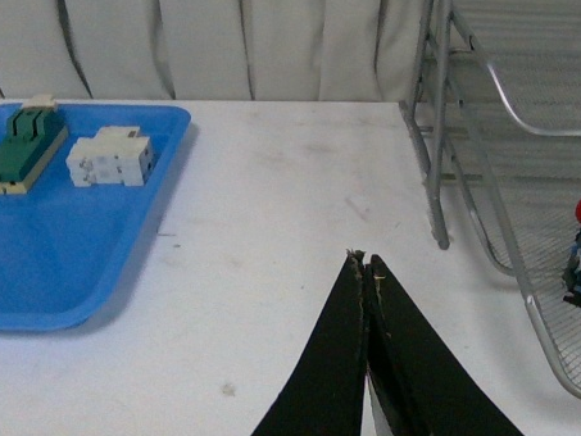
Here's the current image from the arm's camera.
The physical width of the white block at (x=112, y=158) comes out to 3.3in.
The green switch block at (x=22, y=148) lies at roughly 21.5in from the camera.
